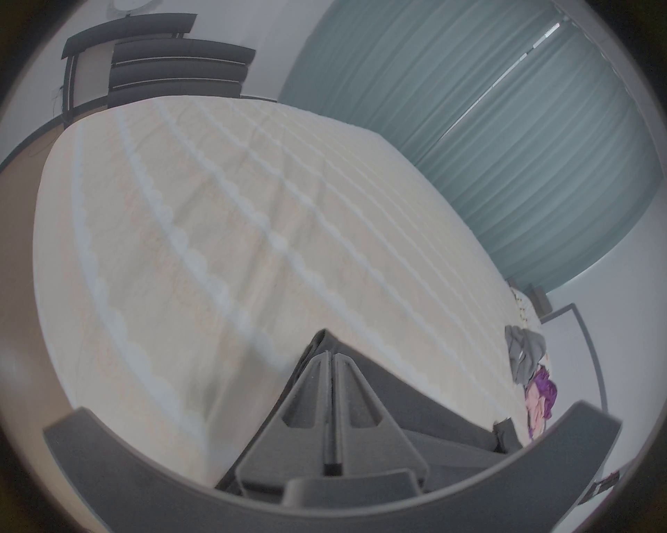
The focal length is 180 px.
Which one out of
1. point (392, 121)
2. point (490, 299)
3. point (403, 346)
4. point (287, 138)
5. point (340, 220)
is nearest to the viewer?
point (403, 346)

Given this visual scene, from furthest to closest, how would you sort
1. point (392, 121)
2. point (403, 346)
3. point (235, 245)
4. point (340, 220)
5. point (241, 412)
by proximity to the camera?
point (392, 121), point (340, 220), point (403, 346), point (235, 245), point (241, 412)

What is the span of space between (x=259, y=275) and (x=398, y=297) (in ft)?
0.57

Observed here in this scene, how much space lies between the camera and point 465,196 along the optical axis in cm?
116.4

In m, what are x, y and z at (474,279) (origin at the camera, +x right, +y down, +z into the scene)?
(0.443, 0.041, 0.474)

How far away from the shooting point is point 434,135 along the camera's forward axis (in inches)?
41.60

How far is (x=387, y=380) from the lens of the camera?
0.15m

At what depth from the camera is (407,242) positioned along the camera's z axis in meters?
0.33

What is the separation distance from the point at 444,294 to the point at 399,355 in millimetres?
194

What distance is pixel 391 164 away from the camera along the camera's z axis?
64.0 cm

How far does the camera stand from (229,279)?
13.3 centimetres

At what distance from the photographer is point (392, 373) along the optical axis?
16.2cm

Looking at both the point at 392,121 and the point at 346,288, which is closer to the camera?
the point at 346,288

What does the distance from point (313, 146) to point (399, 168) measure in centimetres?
49.5

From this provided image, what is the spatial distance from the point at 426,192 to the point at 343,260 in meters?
0.72

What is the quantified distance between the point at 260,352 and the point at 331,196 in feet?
0.76

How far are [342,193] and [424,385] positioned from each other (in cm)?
30.3

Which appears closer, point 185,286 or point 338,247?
point 185,286

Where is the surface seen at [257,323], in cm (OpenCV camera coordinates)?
(-5.7, 4.3, 12.8)

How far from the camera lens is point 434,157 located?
1.15 m

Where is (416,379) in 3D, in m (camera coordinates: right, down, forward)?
(0.096, 0.129, 0.175)

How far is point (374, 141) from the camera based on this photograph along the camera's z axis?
2.537 feet

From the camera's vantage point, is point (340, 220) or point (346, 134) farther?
point (346, 134)
